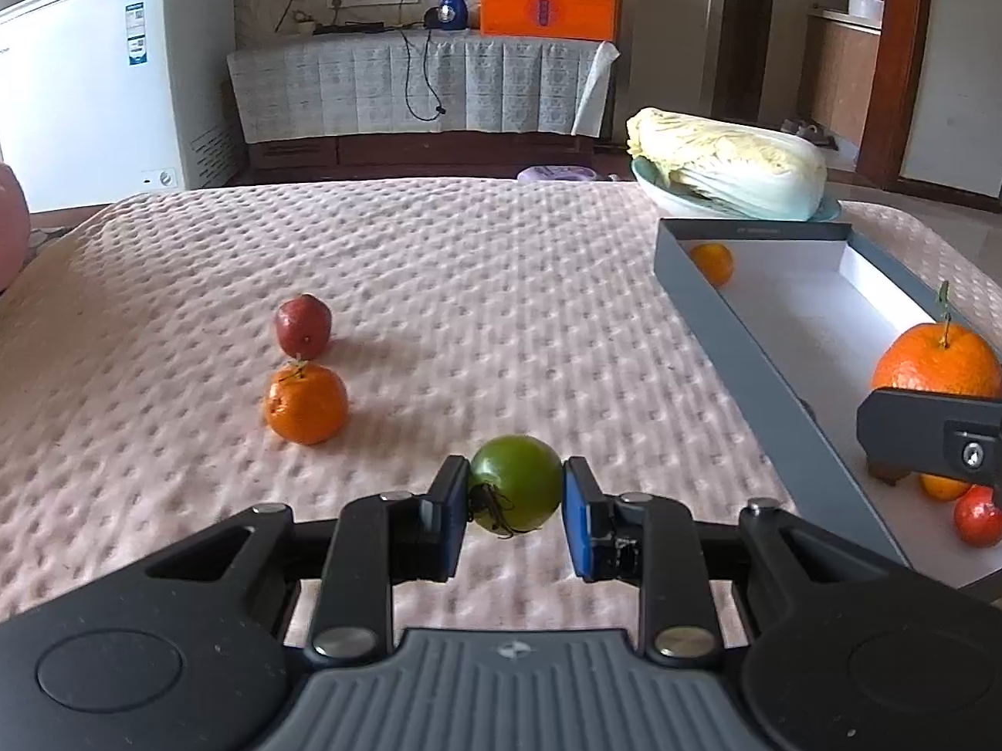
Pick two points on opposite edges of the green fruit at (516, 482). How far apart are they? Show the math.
Actual size: about 2.6 cm
Endpoints: (516, 435), (516, 535)
Size in the image = 535 - 435 = 100 px
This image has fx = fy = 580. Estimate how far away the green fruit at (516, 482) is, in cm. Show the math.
Distance from the camera = focal length * actual size / size in the image = 580 * 2.6 / 100 = 15.1 cm
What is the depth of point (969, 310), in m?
0.384
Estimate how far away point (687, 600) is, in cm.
6.8
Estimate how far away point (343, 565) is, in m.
0.078
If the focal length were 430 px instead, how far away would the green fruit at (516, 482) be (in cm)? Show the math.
Distance from the camera = focal length * actual size / size in the image = 430 * 2.6 / 100 = 11.2 cm
